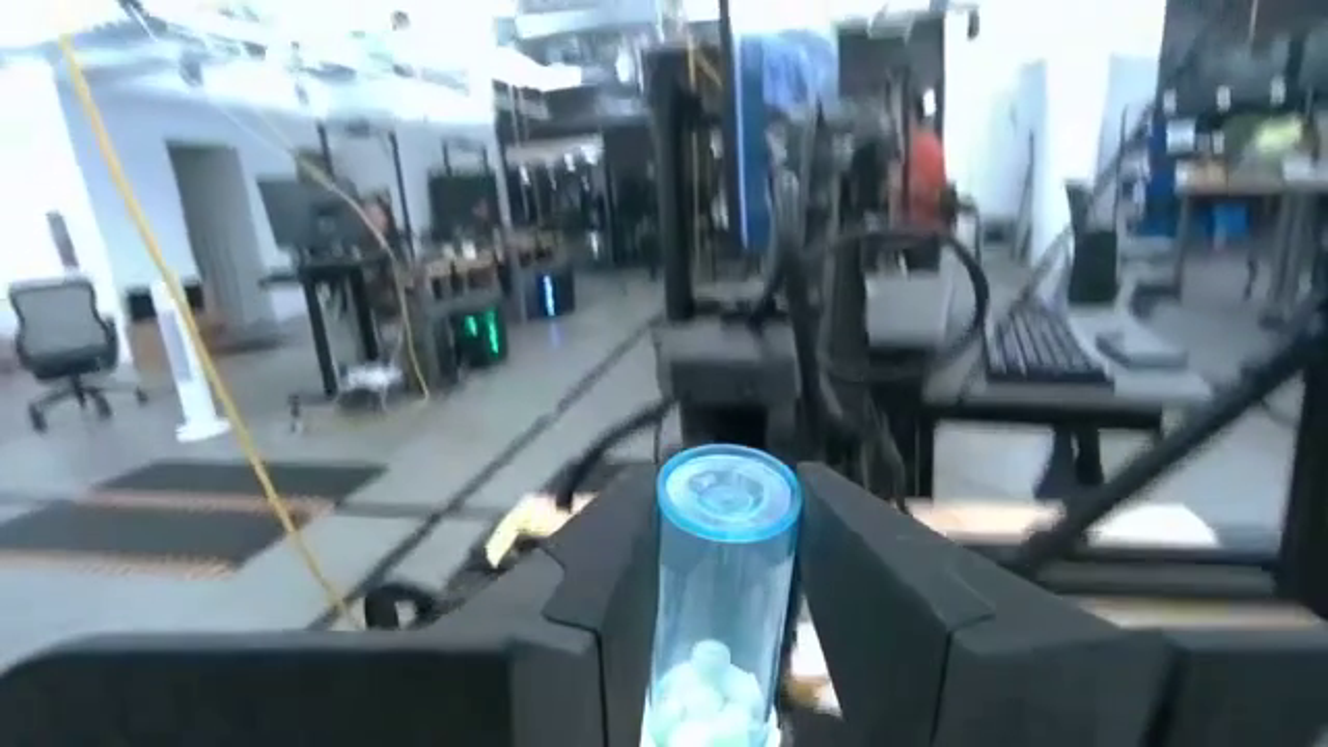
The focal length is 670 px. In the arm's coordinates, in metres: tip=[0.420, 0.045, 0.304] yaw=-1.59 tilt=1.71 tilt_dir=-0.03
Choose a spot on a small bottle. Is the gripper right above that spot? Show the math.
Small bottle: at (731, 496)
Where the gripper would land: (731, 496)
Gap right in the image ≈ -0.001 m
Gap up in the image ≈ -0.012 m
Image right, in the arm's axes = (cos(yaw), sin(yaw)) = (cos(-1.59), sin(-1.59)) = (-0.019, -1.000)
Image up, in the arm's axes = (-sin(yaw), cos(yaw)) = (1.000, -0.019)
Move = gap right * image right + gap up * image up = -0.001 * (-0.019, -1.000) + (-0.012) * (1.000, -0.019) = (-0.012, 0.001) m
Target = tip + move = (0.420, 0.045) + (-0.012, 0.001) = (0.408, 0.046) m
Distance to move = sqrt((-0.012)^2 + 0.001^2) = 0.012 m
Lined up (within 0.02 m)? 0.012 < 0.02, so yes
